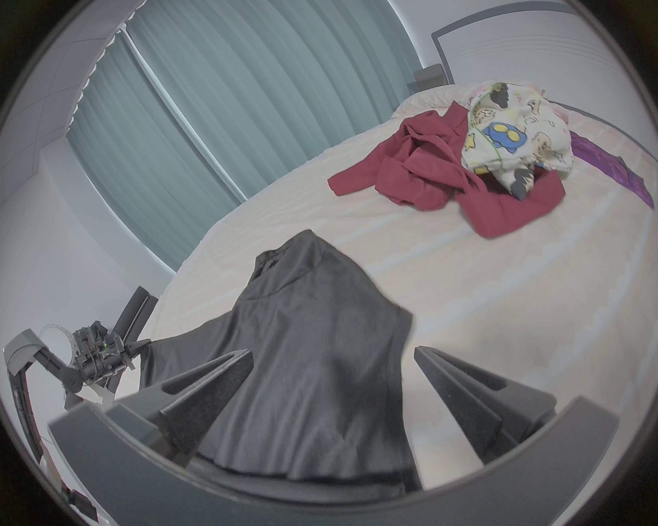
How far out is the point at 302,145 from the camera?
119.9 centimetres

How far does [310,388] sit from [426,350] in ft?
0.331

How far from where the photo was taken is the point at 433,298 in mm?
139

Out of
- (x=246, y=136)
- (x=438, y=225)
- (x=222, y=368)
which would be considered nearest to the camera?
(x=222, y=368)

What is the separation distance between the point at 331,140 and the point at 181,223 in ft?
5.531

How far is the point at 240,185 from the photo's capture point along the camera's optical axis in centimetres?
135.8

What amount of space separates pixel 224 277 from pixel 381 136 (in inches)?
29.38

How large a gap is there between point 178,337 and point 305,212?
16.50 inches

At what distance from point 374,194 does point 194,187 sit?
173.6cm

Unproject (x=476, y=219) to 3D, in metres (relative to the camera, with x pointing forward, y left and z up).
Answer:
(0.143, -0.148, 0.044)

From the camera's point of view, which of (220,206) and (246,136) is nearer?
(246,136)

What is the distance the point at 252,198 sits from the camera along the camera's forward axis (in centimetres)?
105.6

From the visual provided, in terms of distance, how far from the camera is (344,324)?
154mm

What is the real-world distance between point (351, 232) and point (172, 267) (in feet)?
8.816

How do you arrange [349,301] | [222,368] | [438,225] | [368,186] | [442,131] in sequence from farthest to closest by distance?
1. [368,186]
2. [442,131]
3. [438,225]
4. [349,301]
5. [222,368]

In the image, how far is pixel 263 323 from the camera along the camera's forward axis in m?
0.210

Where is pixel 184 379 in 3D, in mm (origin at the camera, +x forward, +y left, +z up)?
(47, 54, -44)

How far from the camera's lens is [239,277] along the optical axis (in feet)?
1.167

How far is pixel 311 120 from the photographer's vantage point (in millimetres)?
1083

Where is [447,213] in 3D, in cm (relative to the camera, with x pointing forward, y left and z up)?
(19.2, -14.7, 6.2)

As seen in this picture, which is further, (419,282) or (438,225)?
(438,225)

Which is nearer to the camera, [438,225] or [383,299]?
[383,299]

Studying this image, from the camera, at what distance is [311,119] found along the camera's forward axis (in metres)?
1.079
